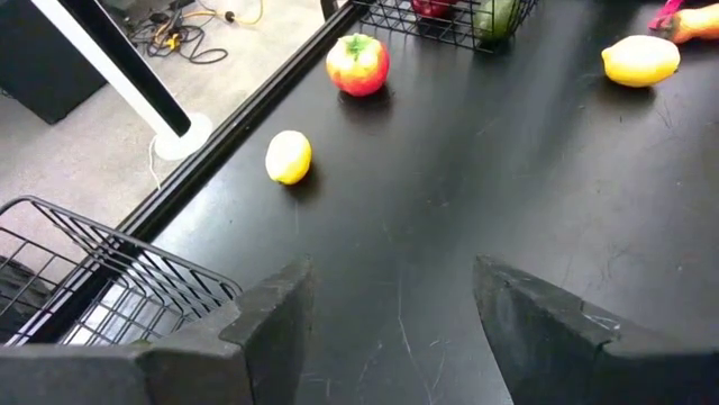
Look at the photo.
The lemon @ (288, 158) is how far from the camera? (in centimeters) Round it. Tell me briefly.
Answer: The camera is separated from the lemon @ (288, 158) by 41 centimeters.
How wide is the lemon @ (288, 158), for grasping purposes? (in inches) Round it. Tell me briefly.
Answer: The true width of the lemon @ (288, 158) is 2 inches.
